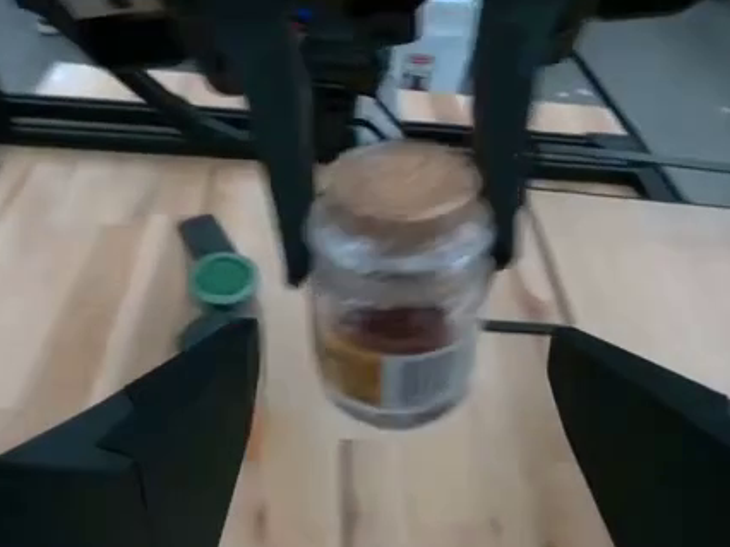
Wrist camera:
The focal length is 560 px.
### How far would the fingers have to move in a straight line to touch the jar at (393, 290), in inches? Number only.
0.5

